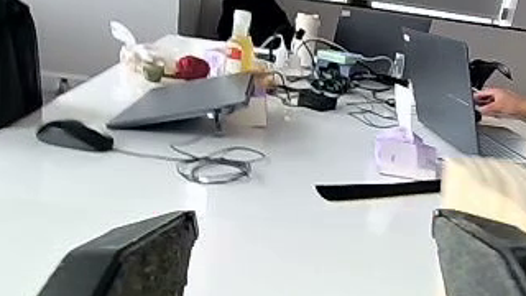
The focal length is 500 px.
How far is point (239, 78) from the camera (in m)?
1.056
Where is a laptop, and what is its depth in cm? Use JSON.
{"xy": [216, 96], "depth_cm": 91.3}
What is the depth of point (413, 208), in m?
0.708
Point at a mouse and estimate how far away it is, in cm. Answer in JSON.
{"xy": [71, 134], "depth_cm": 71.9}
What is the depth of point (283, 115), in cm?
111.0
